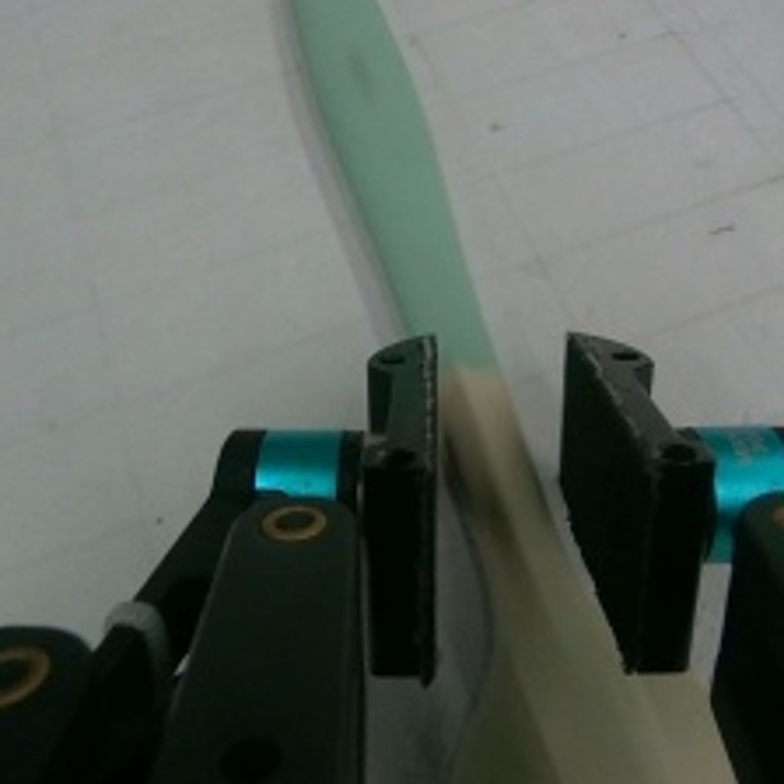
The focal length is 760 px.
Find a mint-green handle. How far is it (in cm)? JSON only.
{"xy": [355, 61], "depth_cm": 14.5}
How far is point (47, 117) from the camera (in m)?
0.143
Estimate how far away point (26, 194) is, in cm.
13.4
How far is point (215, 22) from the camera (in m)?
0.153
